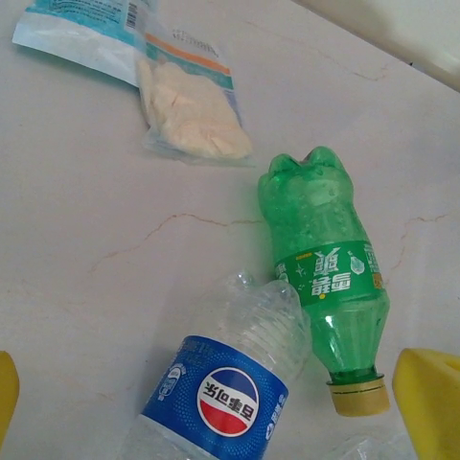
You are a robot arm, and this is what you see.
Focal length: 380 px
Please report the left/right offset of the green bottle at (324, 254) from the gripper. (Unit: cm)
right 6.9 cm

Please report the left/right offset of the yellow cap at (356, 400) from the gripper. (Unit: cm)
right 8.4 cm

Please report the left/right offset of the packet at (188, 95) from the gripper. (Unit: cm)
left 1.0 cm

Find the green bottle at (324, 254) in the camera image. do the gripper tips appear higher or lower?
lower

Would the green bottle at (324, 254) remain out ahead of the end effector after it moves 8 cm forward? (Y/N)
Y

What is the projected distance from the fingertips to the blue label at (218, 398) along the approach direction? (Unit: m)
0.040 m

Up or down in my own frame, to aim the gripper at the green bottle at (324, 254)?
down

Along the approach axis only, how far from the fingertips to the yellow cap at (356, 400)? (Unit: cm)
7.6 cm

